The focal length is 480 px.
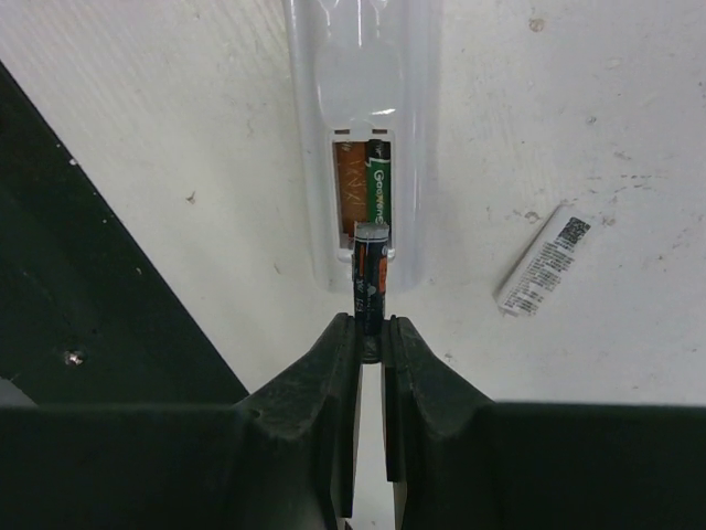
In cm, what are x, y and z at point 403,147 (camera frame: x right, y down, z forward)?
(2.0, -4.5, 18.3)

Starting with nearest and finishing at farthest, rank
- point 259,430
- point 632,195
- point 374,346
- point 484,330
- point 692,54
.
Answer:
point 259,430 < point 374,346 < point 692,54 < point 632,195 < point 484,330

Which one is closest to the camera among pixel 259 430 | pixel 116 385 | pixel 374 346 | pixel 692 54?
pixel 259 430

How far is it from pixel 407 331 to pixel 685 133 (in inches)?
5.90

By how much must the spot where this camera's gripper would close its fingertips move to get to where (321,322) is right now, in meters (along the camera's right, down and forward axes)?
(-0.022, 0.012, 0.101)

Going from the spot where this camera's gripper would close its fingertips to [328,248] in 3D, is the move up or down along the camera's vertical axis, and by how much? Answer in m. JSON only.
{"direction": "up", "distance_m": 0.025}

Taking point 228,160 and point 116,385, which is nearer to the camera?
point 228,160

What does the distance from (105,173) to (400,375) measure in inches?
7.00

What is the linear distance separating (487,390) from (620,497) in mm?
252

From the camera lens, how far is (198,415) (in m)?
0.034

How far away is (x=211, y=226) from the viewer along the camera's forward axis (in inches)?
8.82

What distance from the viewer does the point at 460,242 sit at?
21.8cm

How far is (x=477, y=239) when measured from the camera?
0.709ft

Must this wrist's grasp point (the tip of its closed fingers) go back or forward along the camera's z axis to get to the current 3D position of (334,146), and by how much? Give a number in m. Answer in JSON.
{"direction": "forward", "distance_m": 0.026}

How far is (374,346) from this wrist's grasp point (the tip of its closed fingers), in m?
0.007

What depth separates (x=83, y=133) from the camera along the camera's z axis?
0.204 m

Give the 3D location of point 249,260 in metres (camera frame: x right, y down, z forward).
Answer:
(-0.049, -0.002, 0.232)

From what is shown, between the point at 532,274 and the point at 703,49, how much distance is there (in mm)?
108

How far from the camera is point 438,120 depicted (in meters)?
0.188

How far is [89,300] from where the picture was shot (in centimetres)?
25.3

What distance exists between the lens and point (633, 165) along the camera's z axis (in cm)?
19.1

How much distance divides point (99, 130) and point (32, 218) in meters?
0.061

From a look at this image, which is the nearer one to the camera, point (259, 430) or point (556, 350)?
point (259, 430)

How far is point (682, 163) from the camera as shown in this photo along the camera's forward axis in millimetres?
189

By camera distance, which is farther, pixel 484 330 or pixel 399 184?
pixel 484 330

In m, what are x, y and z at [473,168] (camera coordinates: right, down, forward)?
(0.051, -0.040, 0.198)

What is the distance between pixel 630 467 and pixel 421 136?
17.5 cm
